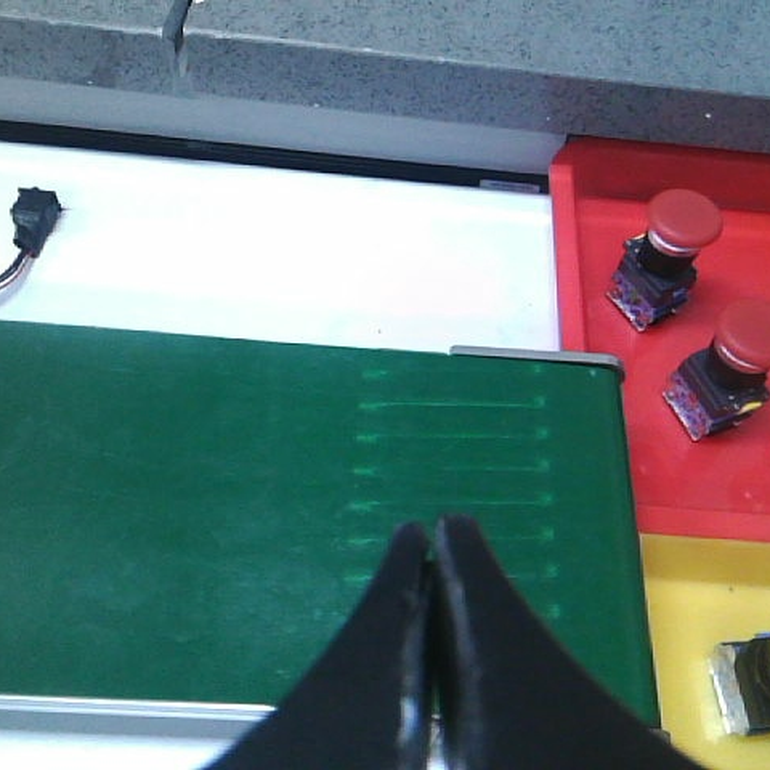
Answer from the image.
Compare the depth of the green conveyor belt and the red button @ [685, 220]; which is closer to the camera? The green conveyor belt
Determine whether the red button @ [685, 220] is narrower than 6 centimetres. Yep
